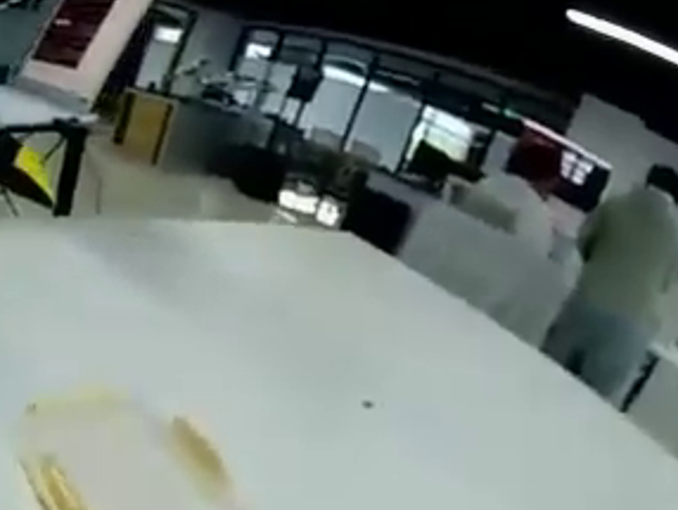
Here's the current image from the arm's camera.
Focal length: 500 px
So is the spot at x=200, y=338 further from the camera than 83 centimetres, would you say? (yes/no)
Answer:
No.
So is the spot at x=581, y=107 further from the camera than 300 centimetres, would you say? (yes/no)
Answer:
Yes.
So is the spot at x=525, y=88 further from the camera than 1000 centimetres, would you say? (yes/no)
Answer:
No.
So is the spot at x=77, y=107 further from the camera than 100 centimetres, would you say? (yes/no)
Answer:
No.
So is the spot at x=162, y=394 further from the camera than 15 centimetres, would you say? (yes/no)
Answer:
Yes.
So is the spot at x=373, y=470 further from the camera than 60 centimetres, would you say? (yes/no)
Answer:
No.
